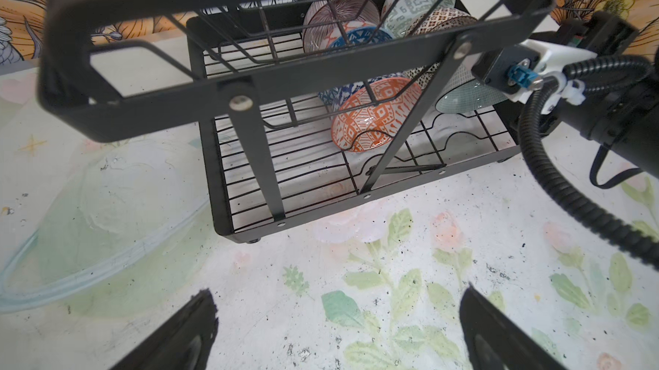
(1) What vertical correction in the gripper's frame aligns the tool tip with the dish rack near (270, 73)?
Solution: up 7.4 centimetres
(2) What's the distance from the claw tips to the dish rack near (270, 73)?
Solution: 8.5 centimetres
